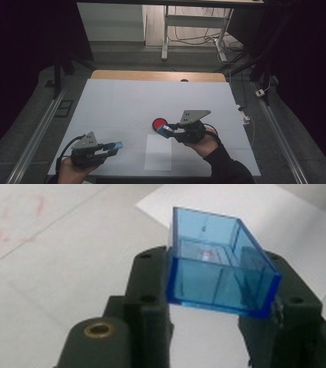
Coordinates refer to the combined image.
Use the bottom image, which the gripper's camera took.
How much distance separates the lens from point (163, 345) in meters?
0.085

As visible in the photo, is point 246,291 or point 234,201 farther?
point 234,201

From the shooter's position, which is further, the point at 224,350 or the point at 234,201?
the point at 234,201

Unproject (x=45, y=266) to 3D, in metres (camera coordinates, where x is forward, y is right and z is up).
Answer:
(0.234, -0.075, 0.005)

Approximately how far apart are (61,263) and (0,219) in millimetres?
57

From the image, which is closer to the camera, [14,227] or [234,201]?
[14,227]

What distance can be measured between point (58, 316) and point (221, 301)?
5.74 inches

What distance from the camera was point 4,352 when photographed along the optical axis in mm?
197

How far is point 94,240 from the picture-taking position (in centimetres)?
25.1

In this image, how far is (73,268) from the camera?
23.5 cm

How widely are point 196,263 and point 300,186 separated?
0.257 metres

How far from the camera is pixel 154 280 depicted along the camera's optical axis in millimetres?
95

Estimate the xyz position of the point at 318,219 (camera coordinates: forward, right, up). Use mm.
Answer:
(285, 125, 45)

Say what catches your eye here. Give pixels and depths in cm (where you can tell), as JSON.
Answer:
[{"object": "cap", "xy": [219, 263]}, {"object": "sheet", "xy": [277, 220], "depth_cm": 28.0}]

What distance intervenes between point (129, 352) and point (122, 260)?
6.81 inches

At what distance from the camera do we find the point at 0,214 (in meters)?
0.257

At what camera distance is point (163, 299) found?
8.9 centimetres

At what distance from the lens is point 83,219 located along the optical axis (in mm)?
261
